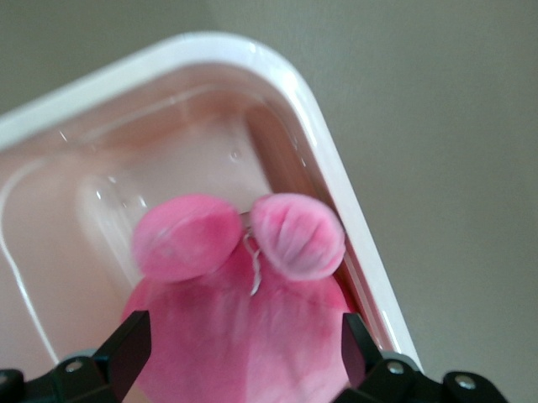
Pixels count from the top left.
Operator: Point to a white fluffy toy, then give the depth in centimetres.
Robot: not in the image
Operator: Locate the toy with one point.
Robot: (245, 344)
